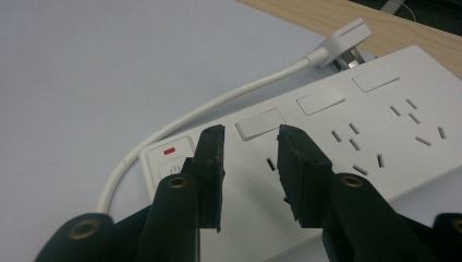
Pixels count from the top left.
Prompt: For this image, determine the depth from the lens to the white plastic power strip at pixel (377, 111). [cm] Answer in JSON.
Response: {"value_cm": 14.8}

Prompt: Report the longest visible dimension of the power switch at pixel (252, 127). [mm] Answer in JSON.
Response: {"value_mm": 29}

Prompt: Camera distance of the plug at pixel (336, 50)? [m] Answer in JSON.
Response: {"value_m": 0.174}

